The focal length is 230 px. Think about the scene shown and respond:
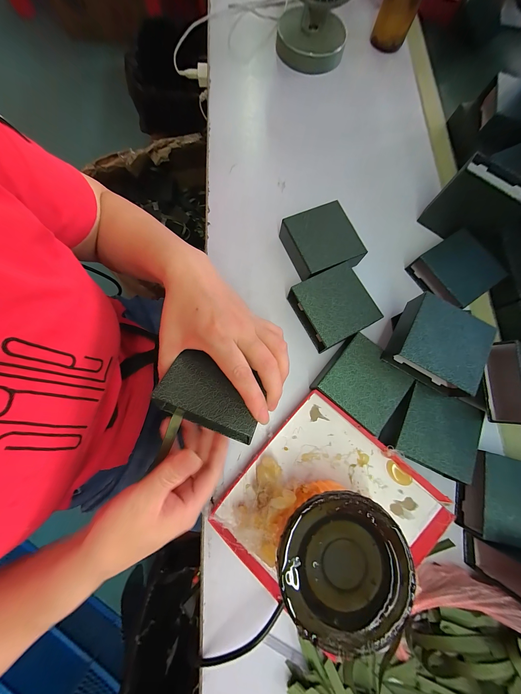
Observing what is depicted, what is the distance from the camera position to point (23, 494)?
175 mm

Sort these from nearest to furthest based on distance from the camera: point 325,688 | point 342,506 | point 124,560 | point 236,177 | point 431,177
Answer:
1. point 124,560
2. point 342,506
3. point 325,688
4. point 431,177
5. point 236,177

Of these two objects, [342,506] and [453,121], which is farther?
[453,121]

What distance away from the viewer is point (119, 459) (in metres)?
0.348

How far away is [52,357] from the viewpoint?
0.187m

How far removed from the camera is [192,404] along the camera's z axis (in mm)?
199

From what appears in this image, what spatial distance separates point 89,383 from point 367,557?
0.300 m

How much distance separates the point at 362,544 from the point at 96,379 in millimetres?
291

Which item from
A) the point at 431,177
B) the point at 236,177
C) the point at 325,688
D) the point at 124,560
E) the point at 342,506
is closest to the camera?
the point at 124,560

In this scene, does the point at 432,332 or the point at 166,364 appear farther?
the point at 432,332

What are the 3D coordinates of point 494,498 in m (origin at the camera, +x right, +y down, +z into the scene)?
(0.267, 0.173, 0.266)

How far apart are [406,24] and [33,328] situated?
80.7 cm

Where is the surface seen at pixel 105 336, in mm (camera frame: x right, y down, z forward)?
(-153, -11, 231)

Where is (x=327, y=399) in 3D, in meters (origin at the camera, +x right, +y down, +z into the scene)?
(0.083, 0.065, 0.288)

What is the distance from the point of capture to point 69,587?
0.585ft

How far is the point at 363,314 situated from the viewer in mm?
306

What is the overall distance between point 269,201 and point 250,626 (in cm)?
72.4

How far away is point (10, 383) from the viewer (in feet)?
0.539

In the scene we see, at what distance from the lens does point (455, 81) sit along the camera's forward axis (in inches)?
20.24

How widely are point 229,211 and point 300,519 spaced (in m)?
0.662

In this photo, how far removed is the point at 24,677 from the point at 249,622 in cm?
84.8

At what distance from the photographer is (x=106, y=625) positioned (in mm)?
775
